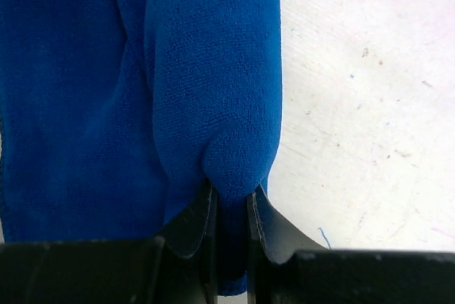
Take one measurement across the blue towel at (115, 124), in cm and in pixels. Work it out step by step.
Physical size ≈ 12.8 cm
Edges: (1, 124), (279, 124)
Size in pixels = 279 - 1 = 278 px
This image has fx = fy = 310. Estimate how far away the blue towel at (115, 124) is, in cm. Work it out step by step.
Depth = focal length · physical size / size in pixels = 310 · 12.8 / 278 = 14.3 cm
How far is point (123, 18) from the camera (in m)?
0.149
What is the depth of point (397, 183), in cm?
23.4
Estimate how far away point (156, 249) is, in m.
0.034
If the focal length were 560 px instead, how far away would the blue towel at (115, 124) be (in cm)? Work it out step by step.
Depth = focal length · physical size / size in pixels = 560 · 12.8 / 278 = 25.8 cm
